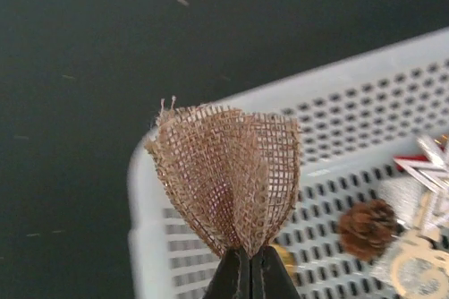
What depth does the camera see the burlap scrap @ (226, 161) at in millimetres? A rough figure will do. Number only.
98
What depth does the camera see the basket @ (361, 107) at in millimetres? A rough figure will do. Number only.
239
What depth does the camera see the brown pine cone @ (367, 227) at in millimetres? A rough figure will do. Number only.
242
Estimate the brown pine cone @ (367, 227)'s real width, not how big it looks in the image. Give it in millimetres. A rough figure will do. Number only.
44
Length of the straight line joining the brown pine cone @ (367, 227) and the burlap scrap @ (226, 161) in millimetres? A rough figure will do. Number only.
180
